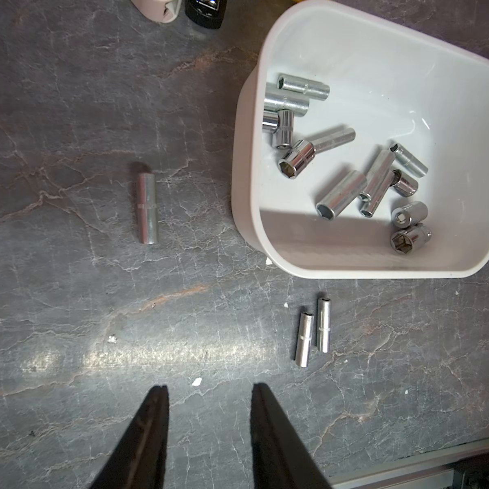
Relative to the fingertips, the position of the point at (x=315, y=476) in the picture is lower.
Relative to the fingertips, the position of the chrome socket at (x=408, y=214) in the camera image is higher.
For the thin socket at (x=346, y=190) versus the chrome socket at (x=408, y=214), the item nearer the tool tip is the thin socket.
